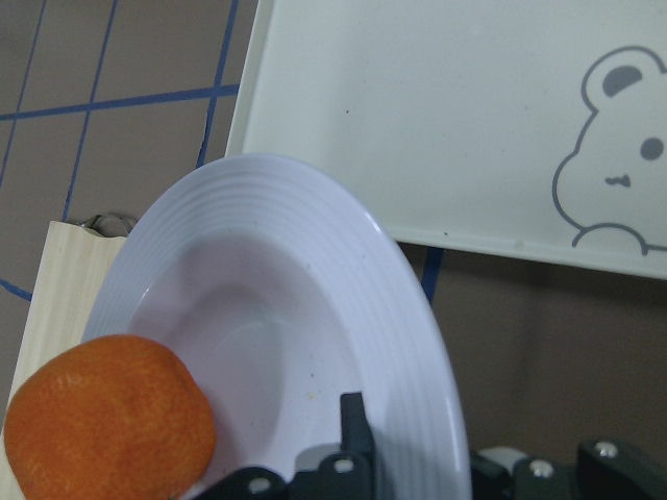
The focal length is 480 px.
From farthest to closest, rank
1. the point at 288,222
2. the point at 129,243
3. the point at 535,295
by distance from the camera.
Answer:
the point at 535,295 → the point at 129,243 → the point at 288,222

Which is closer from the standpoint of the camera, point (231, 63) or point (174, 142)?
point (231, 63)

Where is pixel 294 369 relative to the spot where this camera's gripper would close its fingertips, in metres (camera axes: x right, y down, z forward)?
(-0.027, -0.016, 0.014)

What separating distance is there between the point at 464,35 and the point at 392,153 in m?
0.08

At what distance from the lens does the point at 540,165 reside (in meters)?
0.25

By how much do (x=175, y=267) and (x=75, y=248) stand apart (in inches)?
14.88

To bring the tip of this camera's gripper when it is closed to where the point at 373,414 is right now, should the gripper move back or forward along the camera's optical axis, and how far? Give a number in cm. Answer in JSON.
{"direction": "back", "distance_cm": 3.2}

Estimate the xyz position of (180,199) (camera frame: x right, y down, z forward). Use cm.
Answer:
(-6.7, -2.0, 20.2)

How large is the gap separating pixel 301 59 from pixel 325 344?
276 mm

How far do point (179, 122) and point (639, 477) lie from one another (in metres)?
0.45

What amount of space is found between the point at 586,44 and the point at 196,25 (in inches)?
14.31

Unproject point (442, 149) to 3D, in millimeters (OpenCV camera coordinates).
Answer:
(61, -58, 285)

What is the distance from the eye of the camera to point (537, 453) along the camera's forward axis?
232 mm

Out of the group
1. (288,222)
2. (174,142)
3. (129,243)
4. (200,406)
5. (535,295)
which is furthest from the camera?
(174,142)

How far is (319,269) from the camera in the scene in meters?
0.15

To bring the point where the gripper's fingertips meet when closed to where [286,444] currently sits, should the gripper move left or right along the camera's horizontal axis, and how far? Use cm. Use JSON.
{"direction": "left", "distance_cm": 3.0}

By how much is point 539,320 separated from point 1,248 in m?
0.72

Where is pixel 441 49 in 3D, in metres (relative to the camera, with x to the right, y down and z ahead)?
(0.062, -0.122, 0.296)

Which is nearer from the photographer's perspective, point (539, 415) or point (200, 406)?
point (200, 406)

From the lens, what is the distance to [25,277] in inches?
23.88

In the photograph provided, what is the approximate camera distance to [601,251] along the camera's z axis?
0.745ft

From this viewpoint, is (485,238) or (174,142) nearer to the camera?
(485,238)

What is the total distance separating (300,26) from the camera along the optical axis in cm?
37.4

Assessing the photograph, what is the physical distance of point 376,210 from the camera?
30.6 centimetres

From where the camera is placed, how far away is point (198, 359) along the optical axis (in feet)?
0.68

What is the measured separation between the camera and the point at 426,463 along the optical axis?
11.8 cm

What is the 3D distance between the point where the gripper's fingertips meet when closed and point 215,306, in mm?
82
